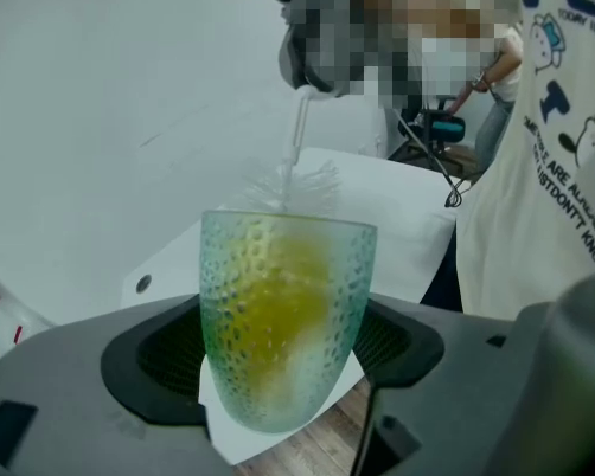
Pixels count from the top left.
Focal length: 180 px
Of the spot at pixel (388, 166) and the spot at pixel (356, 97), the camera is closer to the spot at pixel (388, 166).
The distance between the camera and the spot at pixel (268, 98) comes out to 0.668 m.
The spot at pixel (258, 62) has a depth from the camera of 0.549 m.
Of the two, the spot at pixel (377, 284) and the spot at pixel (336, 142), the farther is the spot at pixel (336, 142).
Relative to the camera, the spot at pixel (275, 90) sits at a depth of 0.666 m.
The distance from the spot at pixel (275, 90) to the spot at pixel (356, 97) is 0.648 m.
